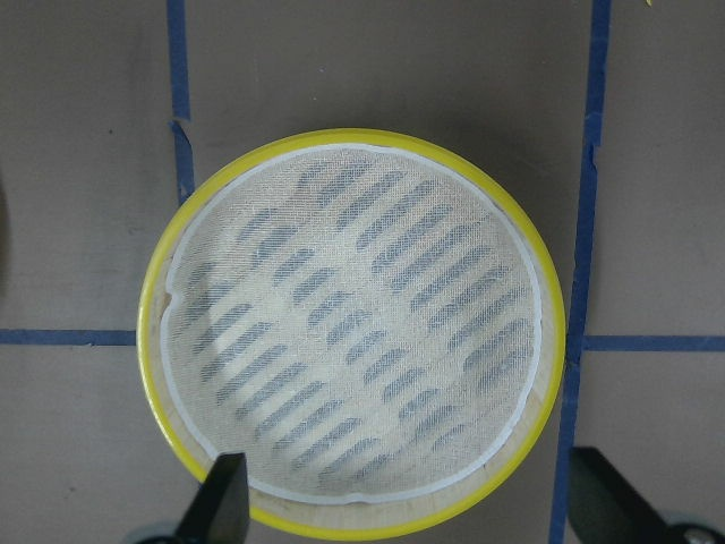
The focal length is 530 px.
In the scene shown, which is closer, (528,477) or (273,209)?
(273,209)

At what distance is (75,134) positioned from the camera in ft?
1.01

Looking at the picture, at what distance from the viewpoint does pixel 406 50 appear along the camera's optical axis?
0.964 feet

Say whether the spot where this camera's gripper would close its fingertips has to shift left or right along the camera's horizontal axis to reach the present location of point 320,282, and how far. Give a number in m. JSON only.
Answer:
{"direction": "left", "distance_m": 0.037}

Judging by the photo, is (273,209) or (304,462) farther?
(304,462)

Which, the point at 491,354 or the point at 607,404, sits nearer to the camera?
the point at 491,354

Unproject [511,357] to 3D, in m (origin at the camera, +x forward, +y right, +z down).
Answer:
(0.299, 0.084, 0.048)

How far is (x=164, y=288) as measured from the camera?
28.1 centimetres

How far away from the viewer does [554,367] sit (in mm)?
269

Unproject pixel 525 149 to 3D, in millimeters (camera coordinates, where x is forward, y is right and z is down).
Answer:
(303, 93, -72)

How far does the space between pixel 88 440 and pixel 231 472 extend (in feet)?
0.89

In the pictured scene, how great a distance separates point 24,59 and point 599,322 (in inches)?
14.70

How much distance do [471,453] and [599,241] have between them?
0.481ft

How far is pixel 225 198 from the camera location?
0.923ft

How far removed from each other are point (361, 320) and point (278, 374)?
60 millimetres

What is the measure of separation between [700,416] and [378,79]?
29.0cm

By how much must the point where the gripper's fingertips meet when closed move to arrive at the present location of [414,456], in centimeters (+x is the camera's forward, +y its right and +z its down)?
(15.4, 1.8, 5.1)

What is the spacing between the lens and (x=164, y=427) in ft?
0.93

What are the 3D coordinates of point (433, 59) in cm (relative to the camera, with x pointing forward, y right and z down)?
(29.4, 3.9, -12.0)

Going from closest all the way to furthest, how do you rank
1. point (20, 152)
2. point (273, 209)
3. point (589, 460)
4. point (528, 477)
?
point (589, 460) < point (273, 209) < point (20, 152) < point (528, 477)

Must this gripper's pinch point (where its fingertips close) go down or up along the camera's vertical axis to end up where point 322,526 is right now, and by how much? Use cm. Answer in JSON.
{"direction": "down", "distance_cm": 8.3}

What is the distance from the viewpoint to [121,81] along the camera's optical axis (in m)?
0.30

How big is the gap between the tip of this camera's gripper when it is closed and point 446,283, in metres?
0.15

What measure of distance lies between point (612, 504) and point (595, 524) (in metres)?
0.01

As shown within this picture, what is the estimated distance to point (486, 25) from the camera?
0.29m

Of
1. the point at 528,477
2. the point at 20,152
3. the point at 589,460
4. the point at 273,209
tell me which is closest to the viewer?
the point at 589,460

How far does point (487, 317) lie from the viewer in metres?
0.30
